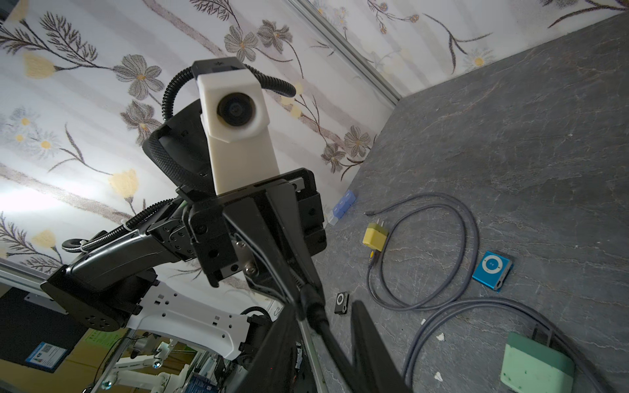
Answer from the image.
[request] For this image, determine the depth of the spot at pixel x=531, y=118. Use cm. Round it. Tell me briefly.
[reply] 34 centimeters, roughly.
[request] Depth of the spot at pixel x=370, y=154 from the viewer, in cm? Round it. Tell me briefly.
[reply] Roughly 75 centimeters.
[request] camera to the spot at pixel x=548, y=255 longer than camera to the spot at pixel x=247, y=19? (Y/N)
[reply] N.
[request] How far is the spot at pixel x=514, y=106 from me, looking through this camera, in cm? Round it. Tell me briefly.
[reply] The spot at pixel x=514, y=106 sits about 38 centimeters away.
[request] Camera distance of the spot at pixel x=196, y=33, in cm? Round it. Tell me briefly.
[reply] Maybe 64 centimeters.
